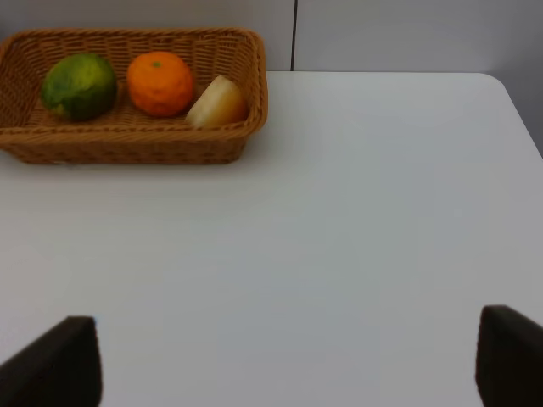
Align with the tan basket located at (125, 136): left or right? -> left
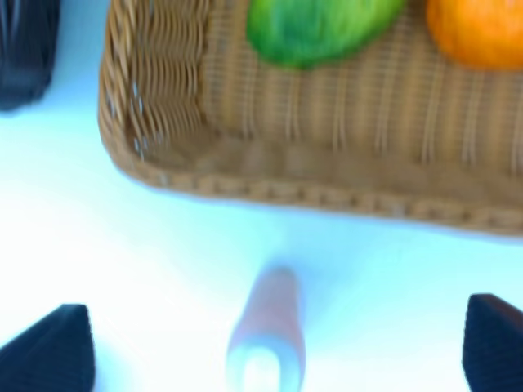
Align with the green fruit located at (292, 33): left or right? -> right
